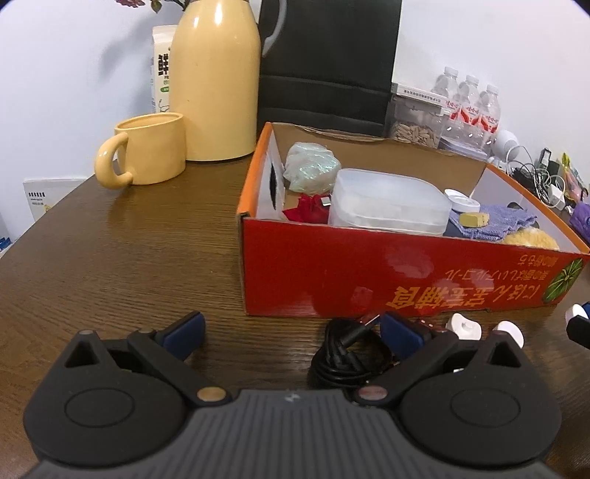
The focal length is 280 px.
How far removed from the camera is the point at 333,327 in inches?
5.68

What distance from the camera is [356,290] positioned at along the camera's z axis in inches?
5.93

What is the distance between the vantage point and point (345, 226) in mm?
125

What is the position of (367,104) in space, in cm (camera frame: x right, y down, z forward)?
(13.3, -25.7, 43.9)

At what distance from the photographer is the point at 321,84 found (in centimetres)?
43.2

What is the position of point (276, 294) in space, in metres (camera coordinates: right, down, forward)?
(-0.009, 0.027, 0.152)

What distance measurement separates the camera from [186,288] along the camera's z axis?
18.1 cm

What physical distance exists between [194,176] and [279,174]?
119 millimetres

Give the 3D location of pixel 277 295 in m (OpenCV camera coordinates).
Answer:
(-0.009, 0.028, 0.153)

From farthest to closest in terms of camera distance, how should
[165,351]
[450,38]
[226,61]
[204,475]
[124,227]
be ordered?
[450,38] > [226,61] > [124,227] > [165,351] > [204,475]

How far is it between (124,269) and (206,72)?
273mm

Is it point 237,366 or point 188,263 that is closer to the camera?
point 237,366

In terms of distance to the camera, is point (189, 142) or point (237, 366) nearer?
point (237, 366)

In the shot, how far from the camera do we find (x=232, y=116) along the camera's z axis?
349mm

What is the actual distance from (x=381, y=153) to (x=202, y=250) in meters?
0.247

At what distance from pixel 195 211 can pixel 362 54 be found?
0.394 metres

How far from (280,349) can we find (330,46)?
482 mm

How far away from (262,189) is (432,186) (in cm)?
10.8

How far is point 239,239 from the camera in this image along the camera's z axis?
131 millimetres

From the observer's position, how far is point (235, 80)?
1.058 ft

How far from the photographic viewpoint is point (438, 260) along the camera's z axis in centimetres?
13.7

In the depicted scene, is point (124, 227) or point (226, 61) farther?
point (226, 61)

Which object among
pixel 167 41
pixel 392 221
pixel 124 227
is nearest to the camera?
pixel 392 221
